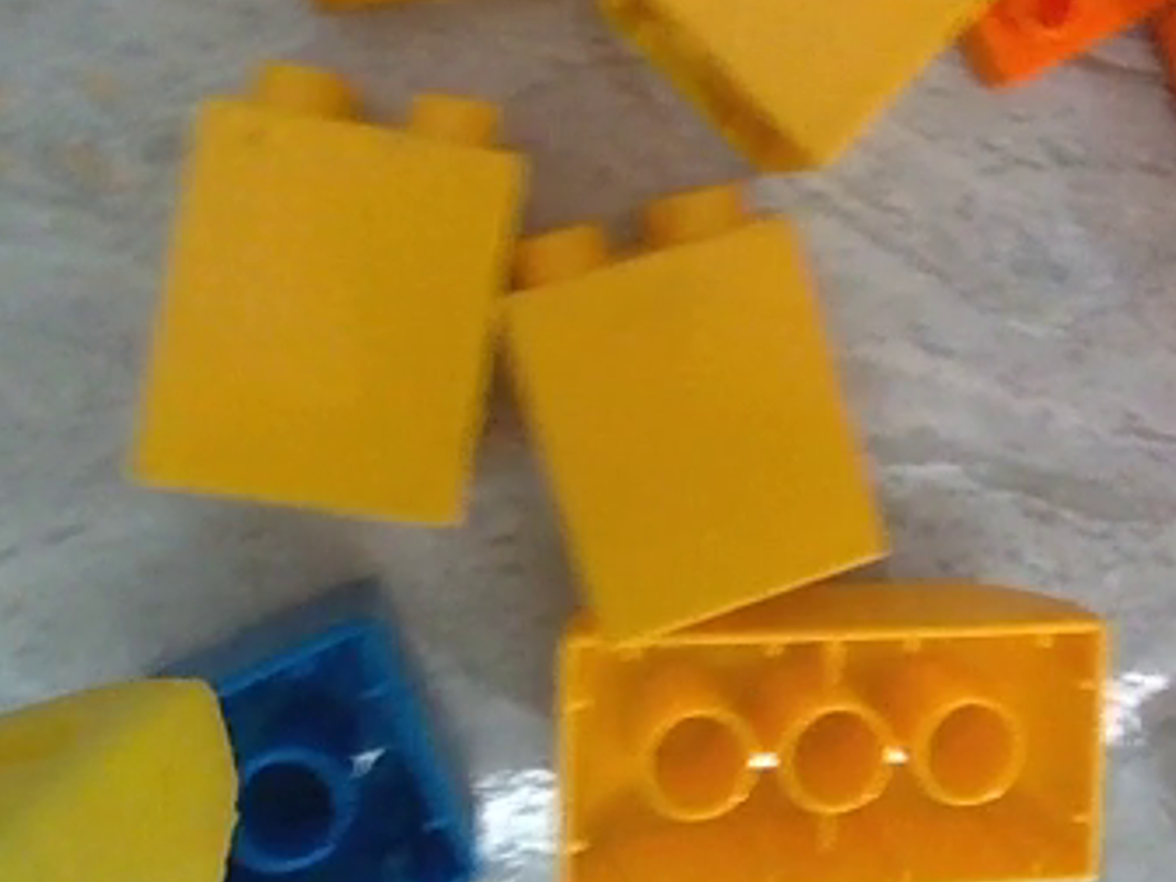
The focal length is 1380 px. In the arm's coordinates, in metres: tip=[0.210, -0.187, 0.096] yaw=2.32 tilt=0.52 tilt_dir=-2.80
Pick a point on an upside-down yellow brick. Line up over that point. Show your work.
Upside-down yellow brick: pixel (831, 743)
Going straight down, the gripper lands at: (677, 594)
Error right in the image ≈ 0.020 m
Error up in the image ≈ -0.021 m
Image right, in the arm's axes = (cos(yaw), sin(yaw)) = (cos(2.32), sin(2.32)) = (-0.681, 0.732)
Image up, in the arm's axes = (-sin(yaw), cos(yaw)) = (-0.732, -0.681)
Move = error right × image right + error up × image up = 0.020 × (-0.681, 0.732) + (-0.021) × (-0.732, -0.681) = (0.002, 0.029) m
Target = tip + move = (0.210, -0.187) + (0.002, 0.029) = (0.212, -0.158) m
Distance to move = √(0.002² + 0.029²) = 0.029 m
Lined up to begin with (within 0.02 m)? 0.029 ≥ 0.02, so no
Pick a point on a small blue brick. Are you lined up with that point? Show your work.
Small blue brick: pixel (323, 785)
Going straight down, the gripper lands at: (677, 594)
Error right in the image ≈ -0.037 m
Error up in the image ≈ -0.022 m
Image right, in the arm's axes = (cos(yaw), sin(yaw)) = (cos(2.32), sin(2.32)) = (-0.681, 0.732)
Image up, in the arm's axes = (-sin(yaw), cos(yaw)) = (-0.732, -0.681)
Move = error right × image right + error up × image up = -0.037 × (-0.681, 0.732) + (-0.022) × (-0.732, -0.681) = (0.041, -0.012) m
Target = tip + move = (0.210, -0.187) + (0.041, -0.012) = (0.251, -0.199) m
Distance to move = √(0.041² + (-0.012)²) = 0.043 m
Lined up (within 0.02 m)? 0.043 ≥ 0.02, so no
